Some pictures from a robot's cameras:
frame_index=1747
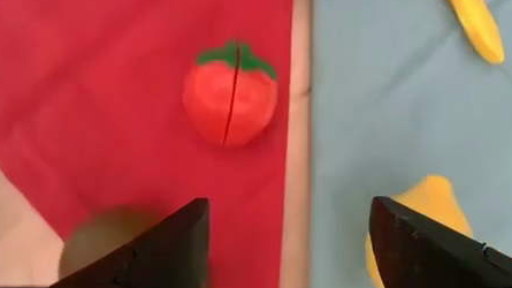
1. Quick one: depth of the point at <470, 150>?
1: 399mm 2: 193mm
2
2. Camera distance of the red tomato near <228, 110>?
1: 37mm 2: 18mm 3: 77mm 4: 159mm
4
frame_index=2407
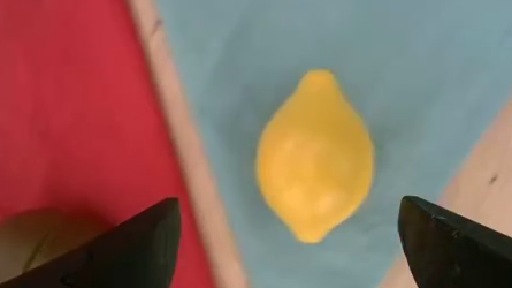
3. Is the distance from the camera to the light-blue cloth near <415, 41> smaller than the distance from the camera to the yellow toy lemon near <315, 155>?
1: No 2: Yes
1
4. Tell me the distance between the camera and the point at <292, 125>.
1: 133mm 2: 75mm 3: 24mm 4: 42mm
1
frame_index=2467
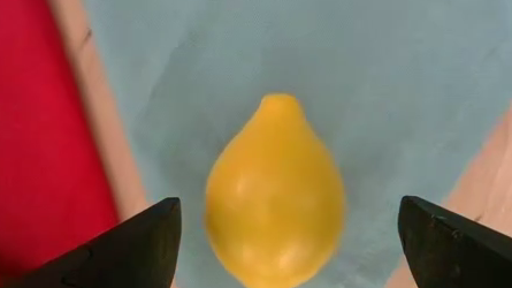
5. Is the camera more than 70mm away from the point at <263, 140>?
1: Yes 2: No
1
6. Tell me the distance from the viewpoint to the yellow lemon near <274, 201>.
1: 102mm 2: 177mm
1
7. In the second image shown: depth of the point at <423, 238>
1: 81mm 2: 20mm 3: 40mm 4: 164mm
1
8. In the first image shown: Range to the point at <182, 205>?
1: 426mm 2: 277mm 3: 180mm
3
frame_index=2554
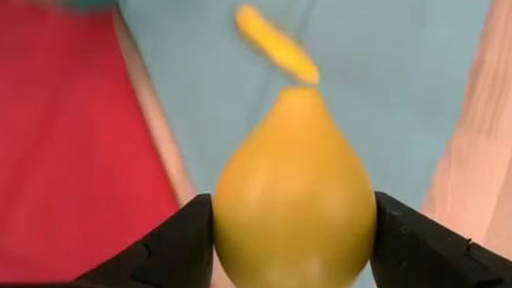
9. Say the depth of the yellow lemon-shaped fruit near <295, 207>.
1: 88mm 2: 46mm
1
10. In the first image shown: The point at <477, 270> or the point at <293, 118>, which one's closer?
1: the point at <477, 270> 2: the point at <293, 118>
1
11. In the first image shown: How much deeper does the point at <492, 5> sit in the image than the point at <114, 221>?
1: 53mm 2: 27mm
1
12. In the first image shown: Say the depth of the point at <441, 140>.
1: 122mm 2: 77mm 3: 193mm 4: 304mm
3
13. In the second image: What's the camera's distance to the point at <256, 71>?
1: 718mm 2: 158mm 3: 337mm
2
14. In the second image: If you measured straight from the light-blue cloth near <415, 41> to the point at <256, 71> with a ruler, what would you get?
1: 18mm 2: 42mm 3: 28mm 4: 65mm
4
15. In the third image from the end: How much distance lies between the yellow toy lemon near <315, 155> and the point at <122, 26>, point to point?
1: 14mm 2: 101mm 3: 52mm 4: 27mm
2
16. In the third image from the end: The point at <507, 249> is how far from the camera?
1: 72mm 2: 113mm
1
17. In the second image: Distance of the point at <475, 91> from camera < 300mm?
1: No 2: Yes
2
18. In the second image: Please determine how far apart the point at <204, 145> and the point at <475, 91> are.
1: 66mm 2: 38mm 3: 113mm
3
